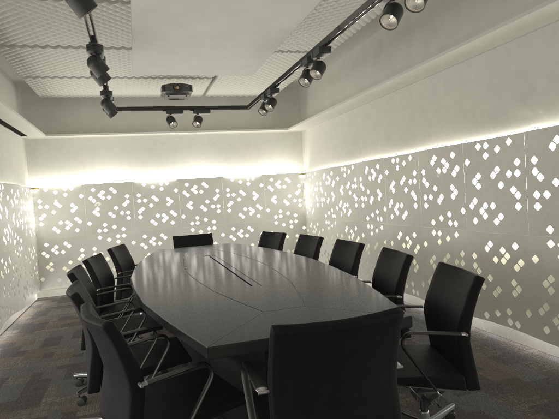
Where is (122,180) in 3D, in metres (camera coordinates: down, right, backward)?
(-0.38, -2.09, -6.46)

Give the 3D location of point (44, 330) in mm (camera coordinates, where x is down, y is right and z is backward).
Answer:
(1126, -2178, -4487)

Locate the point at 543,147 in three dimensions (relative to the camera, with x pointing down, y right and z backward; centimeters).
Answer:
(-37, 157, -289)

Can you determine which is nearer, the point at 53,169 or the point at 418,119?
the point at 418,119

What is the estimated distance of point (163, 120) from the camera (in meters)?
6.60

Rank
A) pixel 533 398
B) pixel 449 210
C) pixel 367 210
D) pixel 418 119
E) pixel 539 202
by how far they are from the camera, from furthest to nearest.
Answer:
pixel 367 210 > pixel 418 119 > pixel 449 210 > pixel 539 202 > pixel 533 398

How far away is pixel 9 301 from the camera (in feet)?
15.2

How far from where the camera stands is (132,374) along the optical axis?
1552mm

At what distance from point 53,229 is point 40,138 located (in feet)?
3.81

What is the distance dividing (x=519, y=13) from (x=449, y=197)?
4.52ft

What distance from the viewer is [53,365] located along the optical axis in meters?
3.48

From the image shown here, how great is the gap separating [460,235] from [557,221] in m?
0.90

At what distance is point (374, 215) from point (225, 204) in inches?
94.9

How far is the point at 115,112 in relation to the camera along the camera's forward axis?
166 inches

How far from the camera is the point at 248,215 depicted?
6791 millimetres

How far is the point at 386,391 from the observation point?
1.50 m

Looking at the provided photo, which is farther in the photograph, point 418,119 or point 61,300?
point 61,300

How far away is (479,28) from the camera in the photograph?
3444 millimetres

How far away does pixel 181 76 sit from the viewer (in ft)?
17.5

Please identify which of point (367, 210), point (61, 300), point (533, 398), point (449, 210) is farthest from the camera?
point (61, 300)

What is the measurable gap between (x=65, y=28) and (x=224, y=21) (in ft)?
5.21

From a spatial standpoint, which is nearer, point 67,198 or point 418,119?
point 418,119

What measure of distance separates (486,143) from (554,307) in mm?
1211
